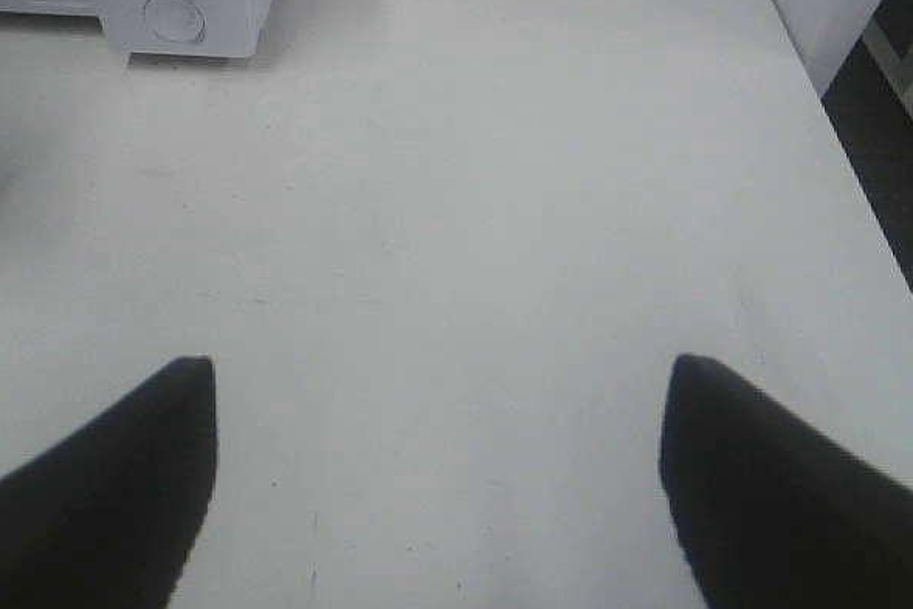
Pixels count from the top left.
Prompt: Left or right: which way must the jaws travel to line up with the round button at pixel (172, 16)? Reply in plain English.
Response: In the photo, the round button at pixel (172, 16) is found to the left of the gripper.

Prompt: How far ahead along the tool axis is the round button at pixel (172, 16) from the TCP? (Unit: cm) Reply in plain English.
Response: Along the tool axis, the round button at pixel (172, 16) sits beyond the tool tip by 39.5 cm.

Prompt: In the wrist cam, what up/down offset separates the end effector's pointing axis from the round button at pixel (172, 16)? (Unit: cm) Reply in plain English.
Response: In the eye-in-hand camera, the up/down gap between the gripper's aim and the round button at pixel (172, 16) is 1.3 cm up.

